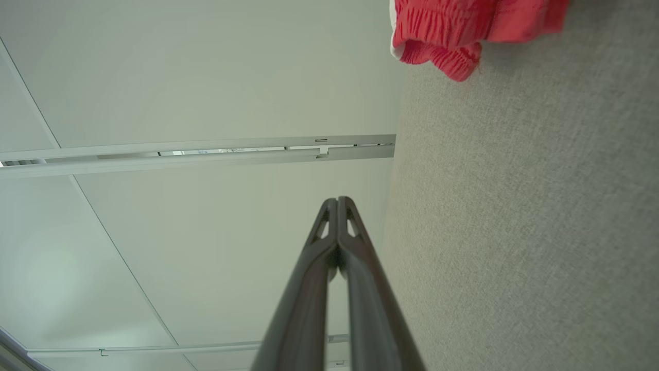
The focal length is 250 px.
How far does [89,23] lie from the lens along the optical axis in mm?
557

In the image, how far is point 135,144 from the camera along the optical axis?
2.310 ft

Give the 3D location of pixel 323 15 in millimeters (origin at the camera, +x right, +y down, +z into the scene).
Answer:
(-15, -401, 592)

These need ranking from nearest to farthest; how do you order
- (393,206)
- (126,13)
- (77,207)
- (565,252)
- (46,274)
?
1. (565,252)
2. (393,206)
3. (126,13)
4. (77,207)
5. (46,274)

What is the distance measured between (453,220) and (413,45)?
154 mm

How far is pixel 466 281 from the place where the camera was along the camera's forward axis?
221 mm

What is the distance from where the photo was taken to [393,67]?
2.170ft

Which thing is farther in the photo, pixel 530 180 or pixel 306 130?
pixel 306 130

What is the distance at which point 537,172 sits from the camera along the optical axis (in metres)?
0.147

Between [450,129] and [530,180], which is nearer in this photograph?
[530,180]

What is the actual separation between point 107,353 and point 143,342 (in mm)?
220

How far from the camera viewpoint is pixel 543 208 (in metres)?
0.144

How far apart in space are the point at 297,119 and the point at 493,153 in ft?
1.959

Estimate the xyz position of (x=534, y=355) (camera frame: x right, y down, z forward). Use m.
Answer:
(0.130, 0.108, 0.155)

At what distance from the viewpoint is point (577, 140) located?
123mm

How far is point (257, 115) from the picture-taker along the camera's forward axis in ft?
2.299

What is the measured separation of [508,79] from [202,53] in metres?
0.670

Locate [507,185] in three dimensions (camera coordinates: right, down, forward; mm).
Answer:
(120, 0, 170)

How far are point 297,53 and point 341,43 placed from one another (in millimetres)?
110

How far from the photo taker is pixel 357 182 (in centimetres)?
83.0

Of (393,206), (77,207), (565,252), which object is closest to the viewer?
(565,252)

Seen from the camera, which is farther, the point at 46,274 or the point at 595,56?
the point at 46,274

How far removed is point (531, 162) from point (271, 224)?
0.813 m
